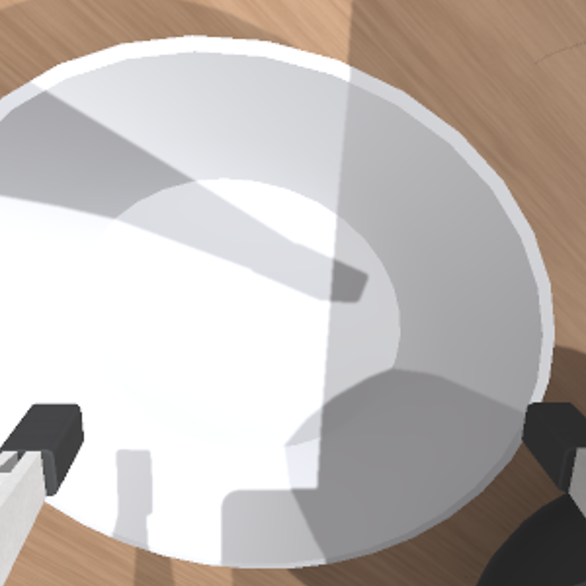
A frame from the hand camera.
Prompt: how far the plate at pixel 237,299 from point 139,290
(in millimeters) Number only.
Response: 29

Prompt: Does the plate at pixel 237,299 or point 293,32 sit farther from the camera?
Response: plate at pixel 237,299

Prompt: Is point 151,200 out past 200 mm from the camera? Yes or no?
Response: No

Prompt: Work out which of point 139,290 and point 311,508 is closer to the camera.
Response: point 139,290

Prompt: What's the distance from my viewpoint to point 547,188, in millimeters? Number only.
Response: 162

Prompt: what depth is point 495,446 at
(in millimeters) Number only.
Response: 180

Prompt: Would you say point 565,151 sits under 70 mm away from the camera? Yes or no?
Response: No

